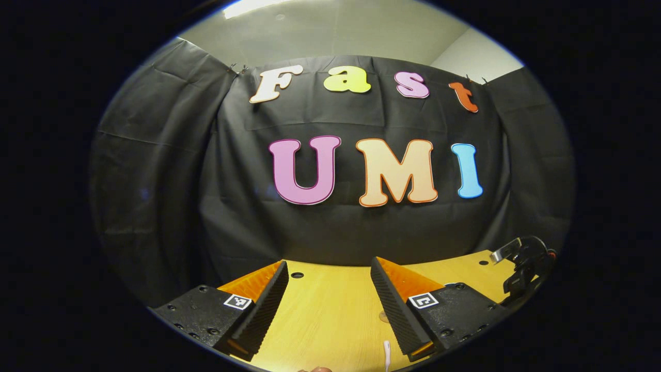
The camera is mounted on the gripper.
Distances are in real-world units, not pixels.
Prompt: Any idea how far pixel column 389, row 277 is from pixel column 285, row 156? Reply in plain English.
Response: About 54.7 cm apart.

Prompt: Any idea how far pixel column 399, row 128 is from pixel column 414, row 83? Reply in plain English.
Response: About 29.7 cm apart.

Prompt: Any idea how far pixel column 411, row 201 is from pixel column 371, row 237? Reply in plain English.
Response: About 20.5 cm apart.

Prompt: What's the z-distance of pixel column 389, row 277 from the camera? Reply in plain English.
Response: Roughly 9.8 cm.

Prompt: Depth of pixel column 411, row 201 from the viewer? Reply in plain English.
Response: Pixel column 411, row 201 sits about 52.5 cm away.

